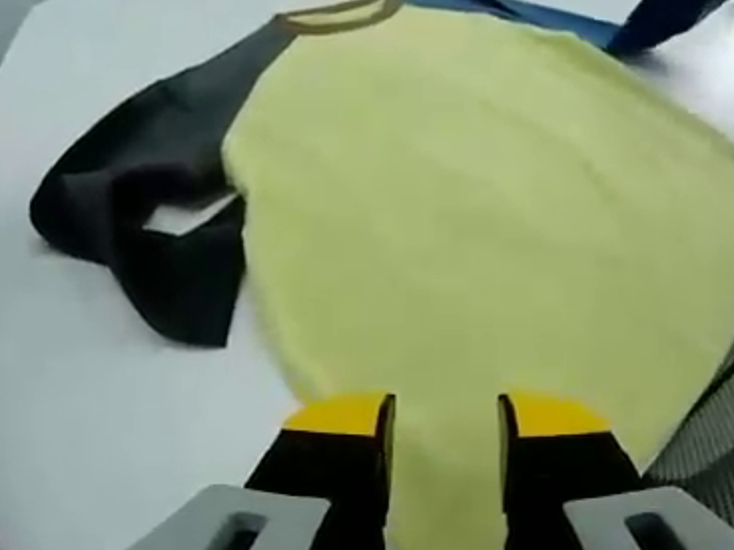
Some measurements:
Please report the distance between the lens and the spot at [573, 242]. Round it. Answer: Approx. 20cm
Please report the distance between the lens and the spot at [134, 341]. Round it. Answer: Approx. 19cm
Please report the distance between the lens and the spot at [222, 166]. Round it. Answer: Approx. 24cm
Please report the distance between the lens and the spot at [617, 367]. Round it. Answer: Approx. 17cm
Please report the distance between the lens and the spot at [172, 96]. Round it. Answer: Approx. 29cm
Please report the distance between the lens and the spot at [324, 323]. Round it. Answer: Approx. 19cm
